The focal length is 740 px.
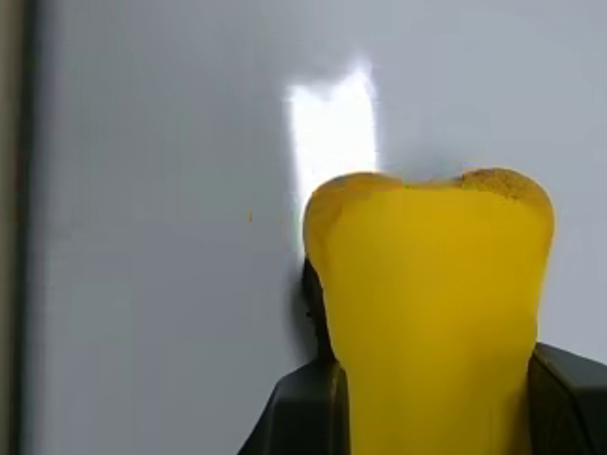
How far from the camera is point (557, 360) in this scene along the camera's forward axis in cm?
9.1

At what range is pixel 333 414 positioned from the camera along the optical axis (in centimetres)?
8.0

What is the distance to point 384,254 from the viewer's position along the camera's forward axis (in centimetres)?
9.5

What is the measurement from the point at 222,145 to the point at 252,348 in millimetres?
32

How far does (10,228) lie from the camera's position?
113mm

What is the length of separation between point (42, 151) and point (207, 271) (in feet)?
0.100

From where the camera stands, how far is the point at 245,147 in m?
0.119

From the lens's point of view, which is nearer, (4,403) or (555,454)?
(555,454)

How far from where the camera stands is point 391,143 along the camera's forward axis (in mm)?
121

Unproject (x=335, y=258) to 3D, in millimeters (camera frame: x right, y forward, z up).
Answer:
(4, 97, -4)

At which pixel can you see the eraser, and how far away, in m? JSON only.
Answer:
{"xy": [433, 425], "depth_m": 0.089}

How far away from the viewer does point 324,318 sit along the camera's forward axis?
10.8 centimetres

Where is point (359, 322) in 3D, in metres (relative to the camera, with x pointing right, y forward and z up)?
(0.007, 0.094, -0.012)

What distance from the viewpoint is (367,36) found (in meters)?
0.126

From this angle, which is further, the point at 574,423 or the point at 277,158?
the point at 277,158

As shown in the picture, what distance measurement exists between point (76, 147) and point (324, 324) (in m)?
0.046

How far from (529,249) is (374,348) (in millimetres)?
26
